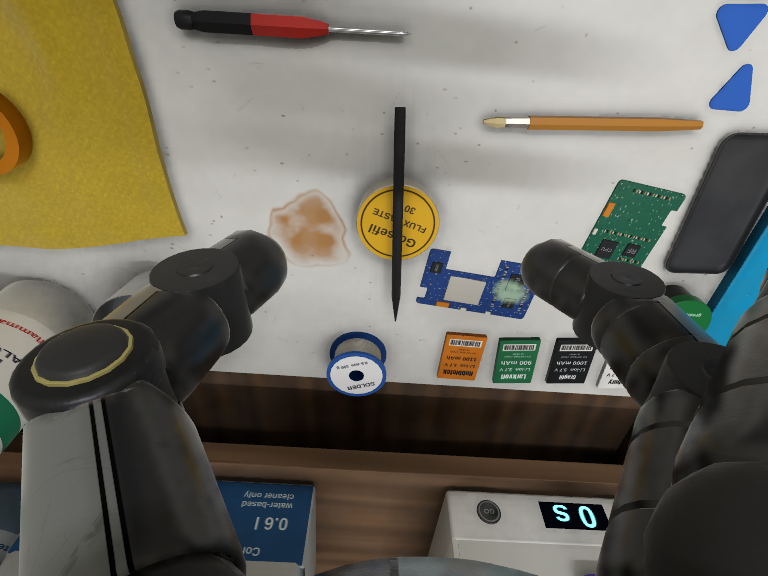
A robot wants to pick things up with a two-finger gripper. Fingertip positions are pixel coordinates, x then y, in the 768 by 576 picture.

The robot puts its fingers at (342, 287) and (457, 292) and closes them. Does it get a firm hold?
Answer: No

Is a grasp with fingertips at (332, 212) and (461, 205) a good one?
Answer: Yes

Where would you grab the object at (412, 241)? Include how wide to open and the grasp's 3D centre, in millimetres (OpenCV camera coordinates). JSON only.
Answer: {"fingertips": [[345, 235], [452, 200]], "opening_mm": 76, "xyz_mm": [9, -47, 292]}

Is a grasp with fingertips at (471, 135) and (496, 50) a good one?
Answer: No

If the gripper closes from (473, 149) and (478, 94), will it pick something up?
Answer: No

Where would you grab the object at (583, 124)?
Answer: [[584, 147], [598, 96]]

